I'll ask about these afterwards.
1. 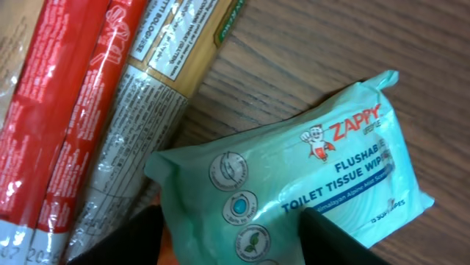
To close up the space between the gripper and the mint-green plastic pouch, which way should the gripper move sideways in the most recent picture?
Right
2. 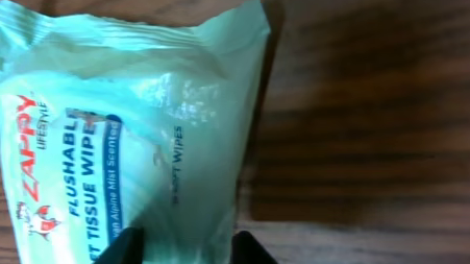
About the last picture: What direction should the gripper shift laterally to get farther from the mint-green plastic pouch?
Right
